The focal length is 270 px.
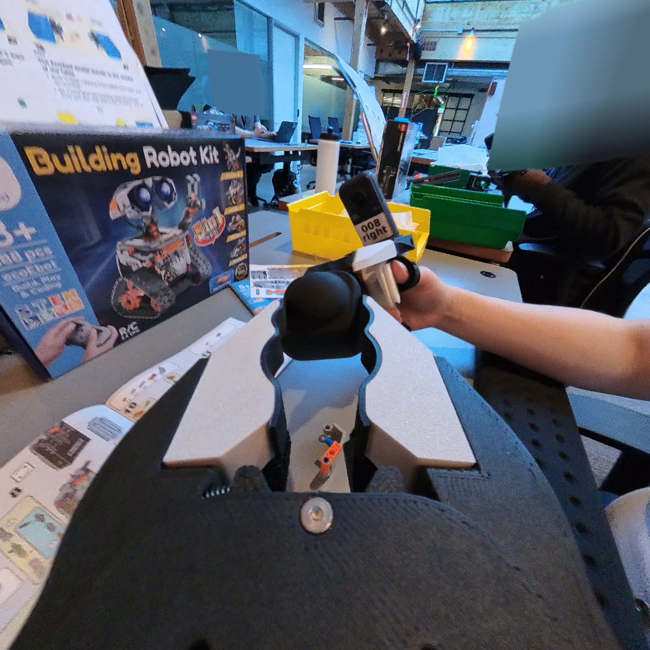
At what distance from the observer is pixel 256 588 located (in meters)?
0.042

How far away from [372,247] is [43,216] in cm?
28.5

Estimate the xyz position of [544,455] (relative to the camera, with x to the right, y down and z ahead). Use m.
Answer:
(0.202, 0.120, 0.251)

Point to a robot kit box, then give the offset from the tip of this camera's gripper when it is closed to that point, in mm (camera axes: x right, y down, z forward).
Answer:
(122, 228), offset (-218, -90, 142)

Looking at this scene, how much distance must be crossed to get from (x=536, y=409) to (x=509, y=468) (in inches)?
12.02

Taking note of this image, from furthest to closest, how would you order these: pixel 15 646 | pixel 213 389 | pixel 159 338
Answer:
pixel 159 338
pixel 213 389
pixel 15 646

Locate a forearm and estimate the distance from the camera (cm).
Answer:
[527, 334], 32.2 cm

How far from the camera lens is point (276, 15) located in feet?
15.700

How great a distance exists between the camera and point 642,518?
9.91 inches

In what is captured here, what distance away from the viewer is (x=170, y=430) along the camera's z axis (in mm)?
70

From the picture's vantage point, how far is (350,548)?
0.151ft

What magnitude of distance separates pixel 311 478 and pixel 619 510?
0.317 m

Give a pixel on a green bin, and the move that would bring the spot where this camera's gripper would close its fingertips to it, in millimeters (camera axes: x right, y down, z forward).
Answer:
[467, 217], offset (371, -264, 555)

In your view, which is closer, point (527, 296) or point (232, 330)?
point (232, 330)

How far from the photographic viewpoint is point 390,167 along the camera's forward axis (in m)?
1.068

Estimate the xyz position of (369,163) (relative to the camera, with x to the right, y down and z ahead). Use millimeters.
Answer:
(711, -2564, 4325)

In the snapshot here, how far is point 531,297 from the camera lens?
41.15 inches

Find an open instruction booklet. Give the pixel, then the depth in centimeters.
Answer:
(69, 475), 20.8 centimeters

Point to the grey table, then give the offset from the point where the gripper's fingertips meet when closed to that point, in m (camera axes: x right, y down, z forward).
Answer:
[87,387], offset (-0.252, 0.081, 0.137)

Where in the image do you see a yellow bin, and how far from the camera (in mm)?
(317, 225), 581 mm

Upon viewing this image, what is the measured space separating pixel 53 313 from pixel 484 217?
837 millimetres

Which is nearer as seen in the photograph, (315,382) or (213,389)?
(213,389)

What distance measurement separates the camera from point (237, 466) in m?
0.065
